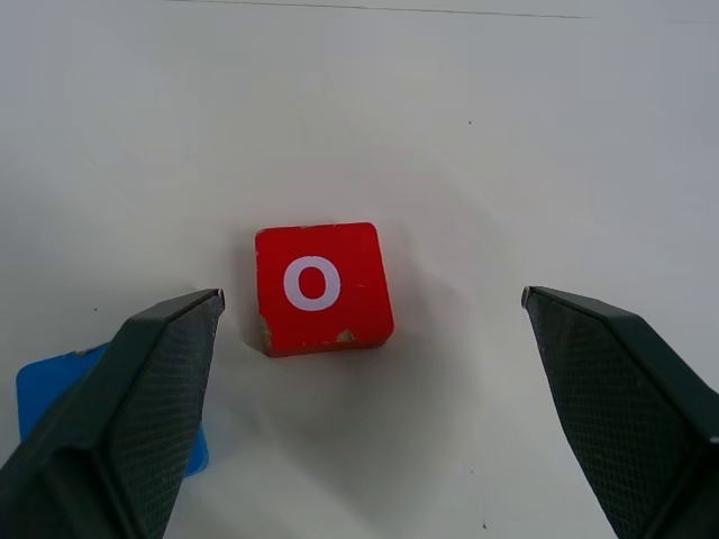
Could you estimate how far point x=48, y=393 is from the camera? 9.2 cm
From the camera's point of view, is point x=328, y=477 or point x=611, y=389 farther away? point x=328, y=477
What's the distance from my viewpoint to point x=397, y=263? 13.2 cm
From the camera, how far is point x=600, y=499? 7.4 cm
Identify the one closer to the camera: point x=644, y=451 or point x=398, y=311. point x=644, y=451
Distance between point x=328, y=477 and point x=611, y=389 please 6.7 cm
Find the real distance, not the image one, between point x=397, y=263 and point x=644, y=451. 8.0 cm
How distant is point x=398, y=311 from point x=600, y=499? 6.6 cm
